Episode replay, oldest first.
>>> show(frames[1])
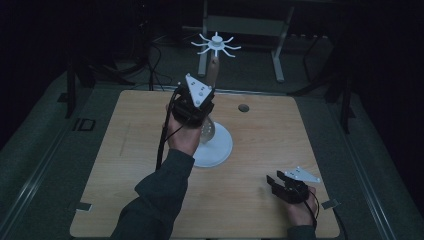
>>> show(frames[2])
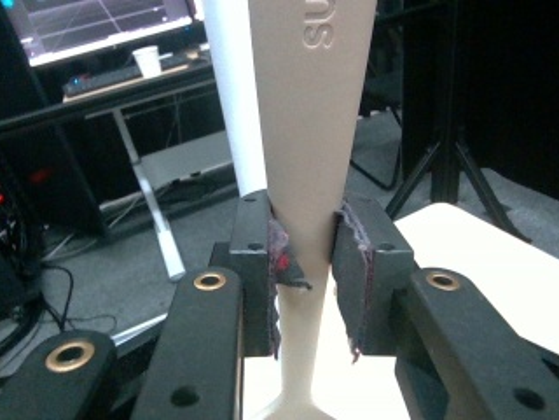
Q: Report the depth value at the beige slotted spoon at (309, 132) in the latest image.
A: 0.3ft
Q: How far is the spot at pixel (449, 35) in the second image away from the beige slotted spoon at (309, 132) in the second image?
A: 4.6ft
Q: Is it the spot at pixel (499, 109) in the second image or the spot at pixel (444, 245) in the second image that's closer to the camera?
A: the spot at pixel (444, 245) in the second image
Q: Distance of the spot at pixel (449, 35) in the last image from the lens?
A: 4.1ft
